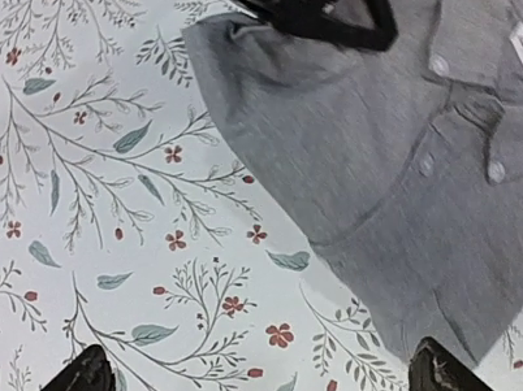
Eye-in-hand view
the grey shirt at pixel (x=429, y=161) left-right relation to gripper:
Right.
the grey shirt depth along approach from fingertips:
0.178 m.
